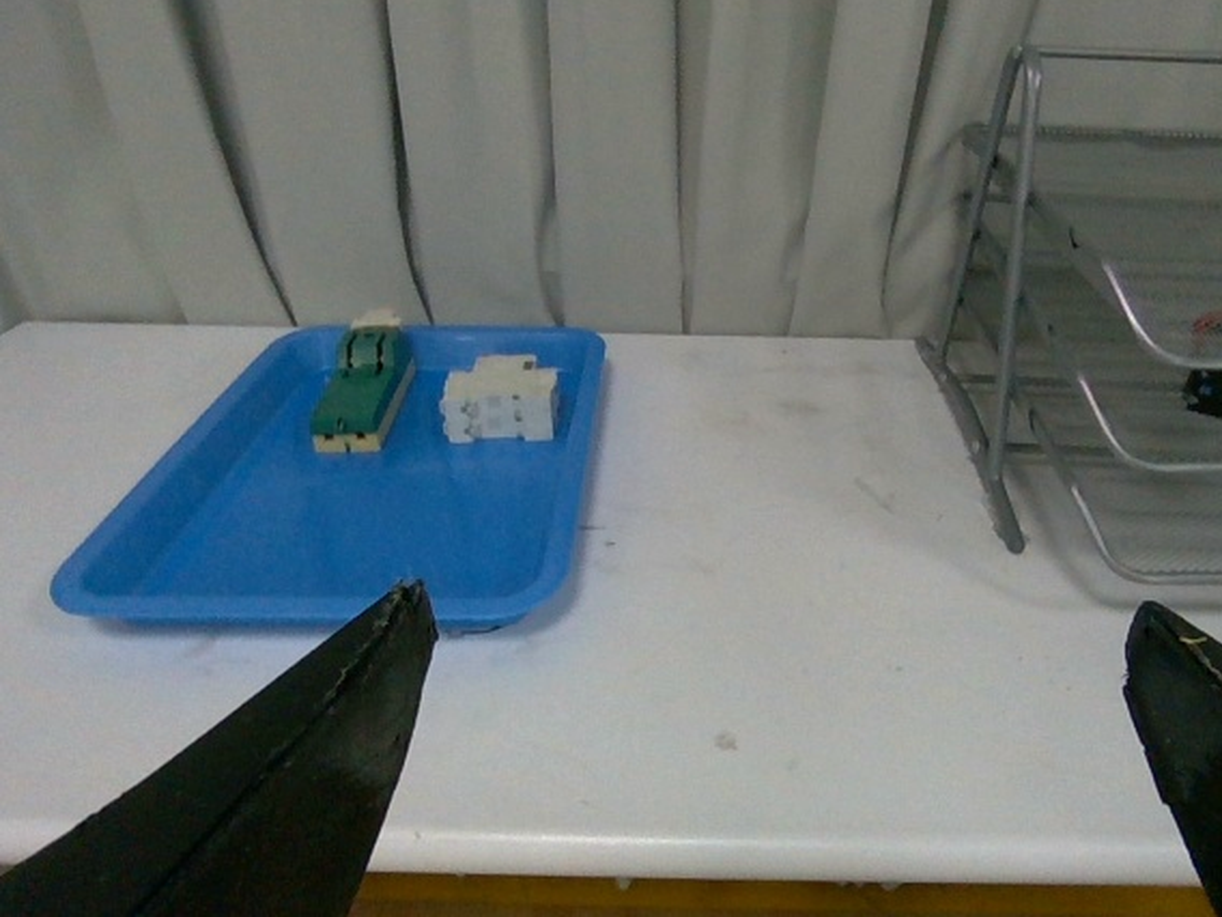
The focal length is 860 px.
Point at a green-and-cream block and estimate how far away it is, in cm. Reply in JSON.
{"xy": [362, 394], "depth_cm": 60.8}
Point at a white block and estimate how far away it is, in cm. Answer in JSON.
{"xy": [500, 403], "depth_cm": 59.6}
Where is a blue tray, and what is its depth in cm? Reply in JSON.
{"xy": [325, 509], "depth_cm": 54.8}
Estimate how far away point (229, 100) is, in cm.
65.6
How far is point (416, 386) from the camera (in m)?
0.680
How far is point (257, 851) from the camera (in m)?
0.068
